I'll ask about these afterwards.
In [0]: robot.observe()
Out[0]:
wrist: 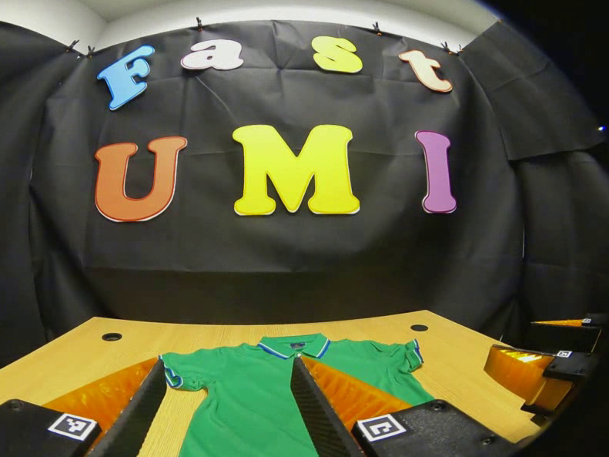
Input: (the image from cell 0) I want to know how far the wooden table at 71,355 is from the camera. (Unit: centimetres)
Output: 26.6
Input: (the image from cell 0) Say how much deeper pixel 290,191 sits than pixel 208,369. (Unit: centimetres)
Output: 32.1
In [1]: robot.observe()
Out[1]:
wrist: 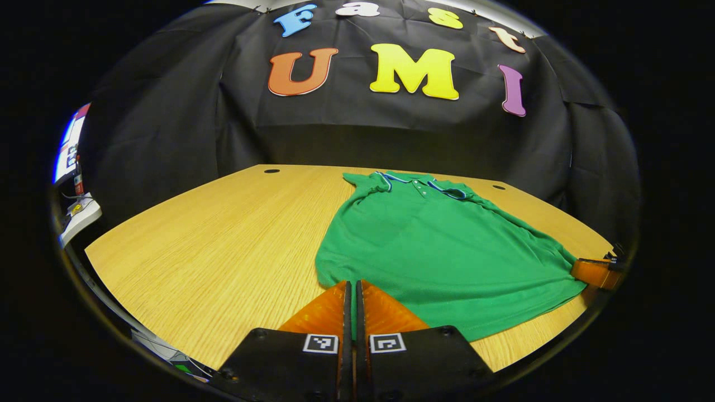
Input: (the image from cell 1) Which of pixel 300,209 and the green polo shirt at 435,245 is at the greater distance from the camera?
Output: pixel 300,209
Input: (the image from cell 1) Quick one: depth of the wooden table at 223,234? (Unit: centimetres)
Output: 20.5
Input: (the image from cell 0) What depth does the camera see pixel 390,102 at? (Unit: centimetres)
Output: 79.2
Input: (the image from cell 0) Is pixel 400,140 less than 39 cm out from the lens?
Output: No
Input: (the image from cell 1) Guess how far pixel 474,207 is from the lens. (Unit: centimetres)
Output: 31.8
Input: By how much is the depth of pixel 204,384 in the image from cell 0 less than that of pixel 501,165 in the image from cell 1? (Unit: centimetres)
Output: 30.2
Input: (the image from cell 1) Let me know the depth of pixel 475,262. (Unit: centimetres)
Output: 16.7
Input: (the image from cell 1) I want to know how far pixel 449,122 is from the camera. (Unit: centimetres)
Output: 57.2
